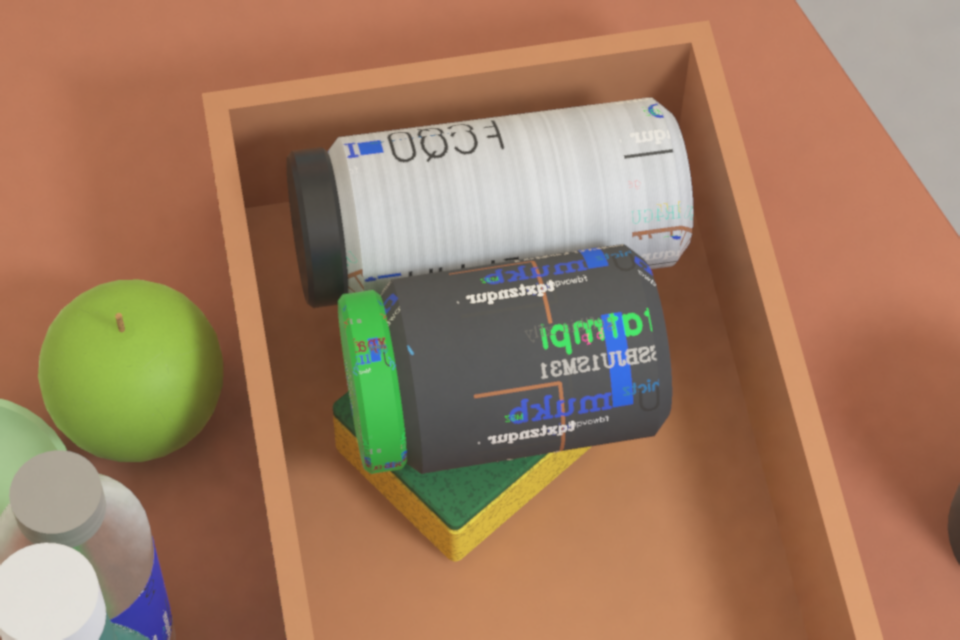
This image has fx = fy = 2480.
[INFO] 3D distance between the jar at 506,360 and the spot at 75,151: 256 mm
[INFO] the jar at 506,360 observed depth: 862 mm
[INFO] estimated depth of the bottle at 94,529: 812 mm
[INFO] the spot at 946,220 depth from viewpoint: 1016 mm
[INFO] the spot at 575,248 z-depth: 913 mm
[INFO] the spot at 75,151 observed depth: 1027 mm
[INFO] depth at the spot at 293,264: 998 mm
[INFO] camera depth of the spot at 557,37: 1058 mm
